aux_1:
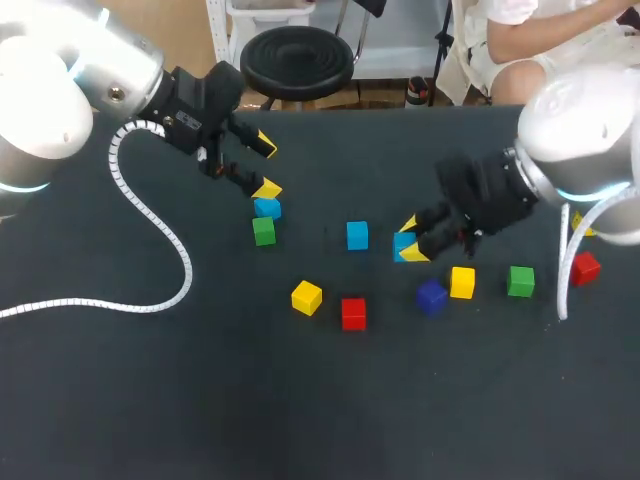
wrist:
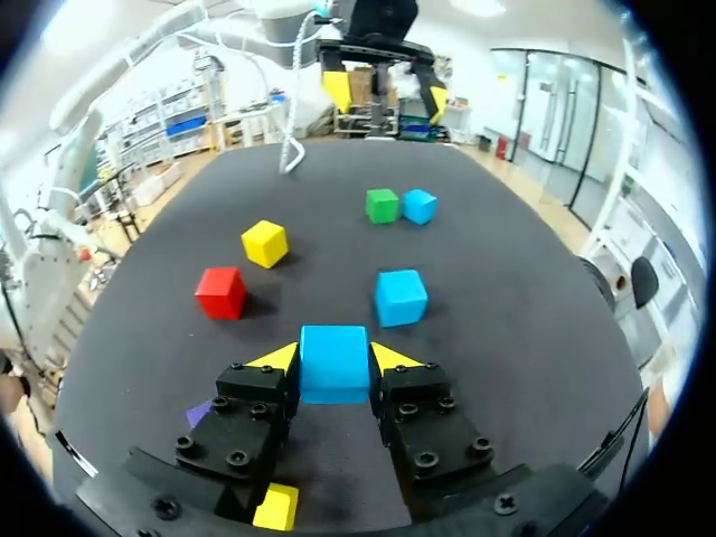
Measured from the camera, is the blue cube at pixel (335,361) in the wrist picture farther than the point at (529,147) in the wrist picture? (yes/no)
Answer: no
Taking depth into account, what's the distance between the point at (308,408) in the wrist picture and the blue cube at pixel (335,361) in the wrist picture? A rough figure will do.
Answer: ~6 centimetres
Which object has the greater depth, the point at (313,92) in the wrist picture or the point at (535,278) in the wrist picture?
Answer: the point at (313,92) in the wrist picture
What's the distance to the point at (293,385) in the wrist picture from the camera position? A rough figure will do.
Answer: ~8 centimetres
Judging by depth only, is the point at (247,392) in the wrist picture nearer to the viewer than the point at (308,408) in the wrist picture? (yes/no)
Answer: yes
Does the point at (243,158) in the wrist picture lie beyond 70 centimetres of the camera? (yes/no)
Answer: no
